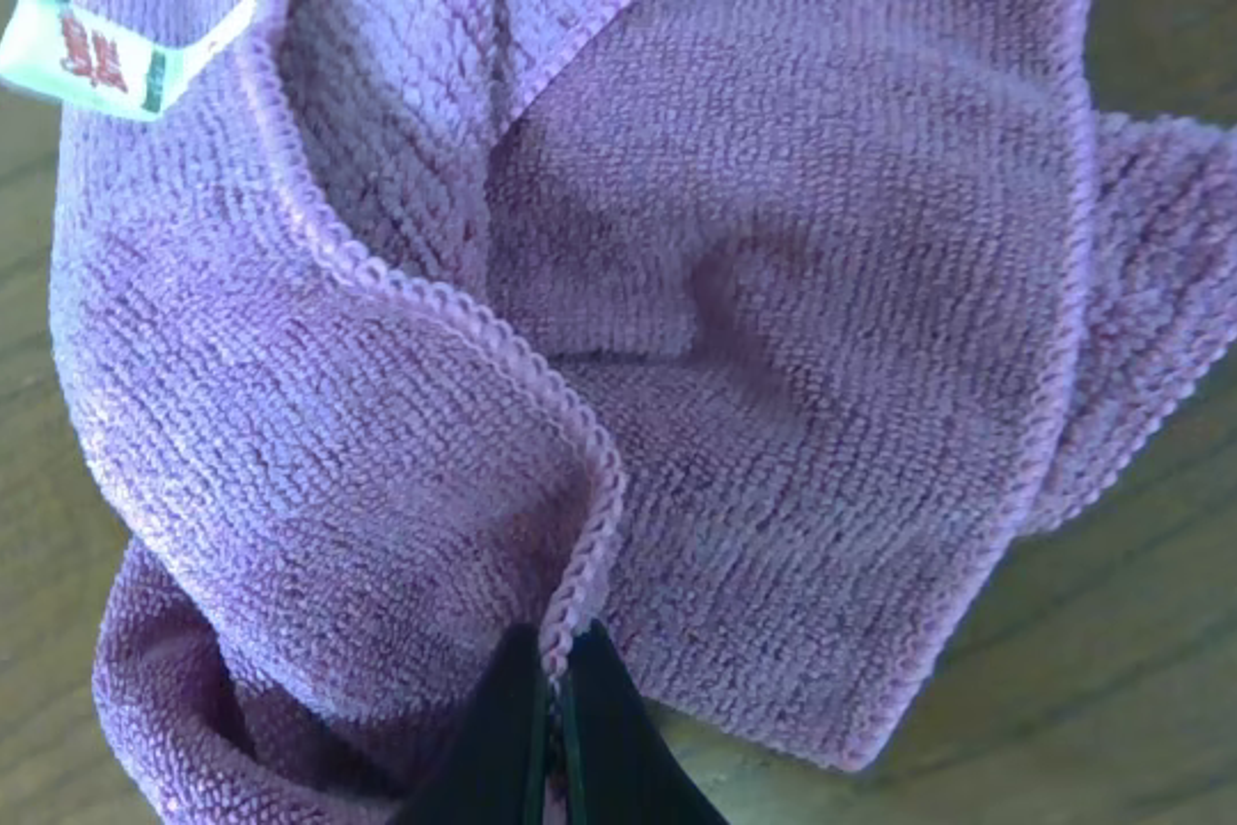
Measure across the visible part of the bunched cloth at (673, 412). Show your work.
Real size ~ 14.1 cm
Edges: (72, 412), (1169, 412)
Apparent size = 1169 - 72 = 1097 px
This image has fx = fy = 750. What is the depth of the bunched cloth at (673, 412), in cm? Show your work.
Depth = focal length * real size / apparent size = 750 * 14.1 / 1097 = 9.6 cm
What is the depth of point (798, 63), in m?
0.111
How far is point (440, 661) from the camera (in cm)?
10.0
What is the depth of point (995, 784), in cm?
10.0
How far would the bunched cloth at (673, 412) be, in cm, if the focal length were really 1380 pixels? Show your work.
Depth = focal length * real size / apparent size = 1380 * 14.1 / 1097 = 17.7 cm
